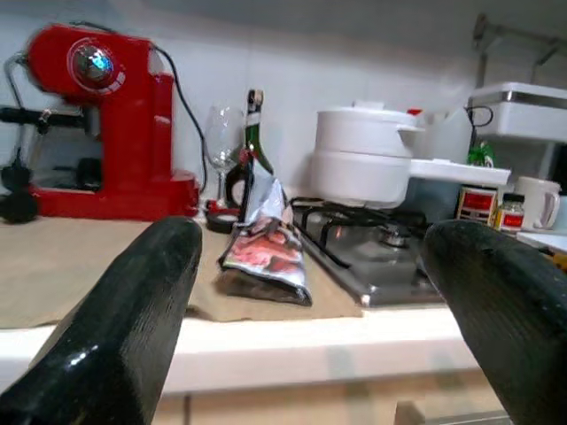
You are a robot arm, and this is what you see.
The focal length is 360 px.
Operator: distance the dark bottle at pixel (253,123) and the white pot at pixel (363,158)
Tell me briefly.
Robot: About 241 millimeters apart.
Operator: What is the Euclidean distance between the surface at (329,312) and the gas hob at pixel (372,251)? Tell me briefly.
Robot: Around 181 millimeters.
Operator: Find the depth of the crumpled foil packet at pixel (262,257). Tell me briefly.
Robot: 350 millimeters.
